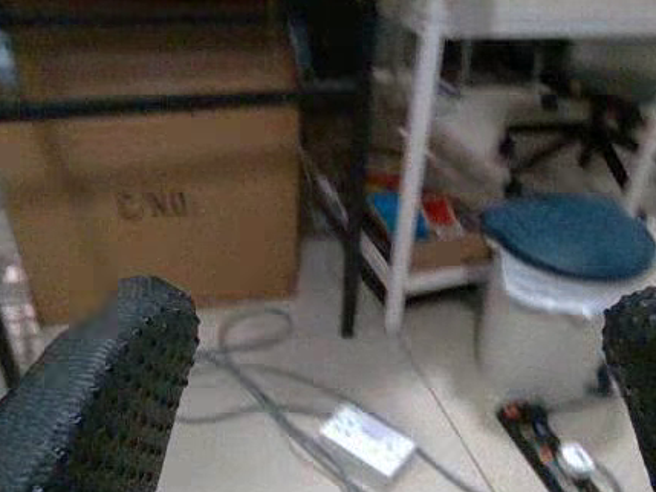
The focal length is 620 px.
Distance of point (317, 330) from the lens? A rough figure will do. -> approx. 115 centimeters
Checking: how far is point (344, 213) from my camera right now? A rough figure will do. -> approx. 130 centimeters
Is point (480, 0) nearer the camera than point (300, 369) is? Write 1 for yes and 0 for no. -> 1
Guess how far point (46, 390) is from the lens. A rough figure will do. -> approx. 7 centimeters
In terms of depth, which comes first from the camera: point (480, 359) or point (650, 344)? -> point (650, 344)
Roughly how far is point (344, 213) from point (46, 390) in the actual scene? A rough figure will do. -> approx. 123 centimeters
